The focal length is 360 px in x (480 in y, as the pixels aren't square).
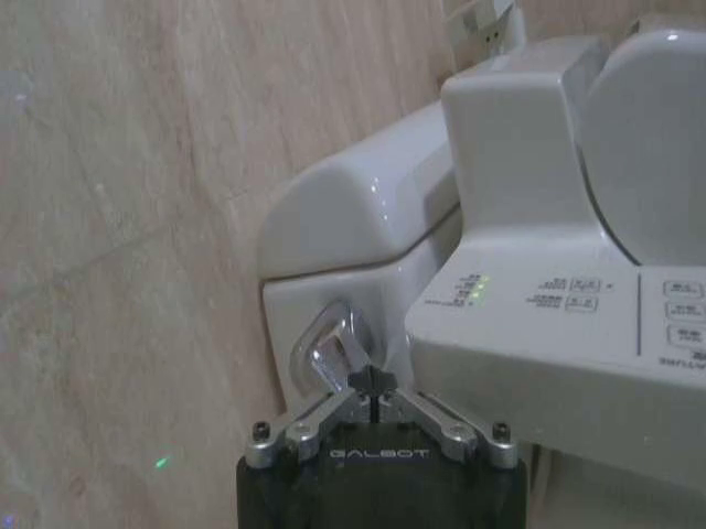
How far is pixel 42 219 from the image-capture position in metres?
0.278

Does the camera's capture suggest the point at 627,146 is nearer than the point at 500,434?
No

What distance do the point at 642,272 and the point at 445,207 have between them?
16.1 centimetres

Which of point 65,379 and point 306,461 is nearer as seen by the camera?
point 306,461

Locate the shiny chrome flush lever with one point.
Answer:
(331, 345)

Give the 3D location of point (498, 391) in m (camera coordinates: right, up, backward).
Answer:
(0.063, -0.040, -0.158)

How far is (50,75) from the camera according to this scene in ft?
0.942

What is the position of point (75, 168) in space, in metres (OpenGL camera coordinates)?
(-0.233, 0.065, -0.296)

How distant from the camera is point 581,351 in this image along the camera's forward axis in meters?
0.139

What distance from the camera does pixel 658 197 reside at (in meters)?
0.182

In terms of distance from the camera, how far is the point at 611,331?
14.2cm

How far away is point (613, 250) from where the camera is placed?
195mm

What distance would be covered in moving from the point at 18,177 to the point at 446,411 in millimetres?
332

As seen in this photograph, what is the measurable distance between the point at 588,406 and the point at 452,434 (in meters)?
0.057

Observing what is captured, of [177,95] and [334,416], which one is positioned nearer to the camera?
[334,416]

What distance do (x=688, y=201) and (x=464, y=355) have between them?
130 mm

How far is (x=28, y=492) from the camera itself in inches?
10.36

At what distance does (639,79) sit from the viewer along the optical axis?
174 millimetres
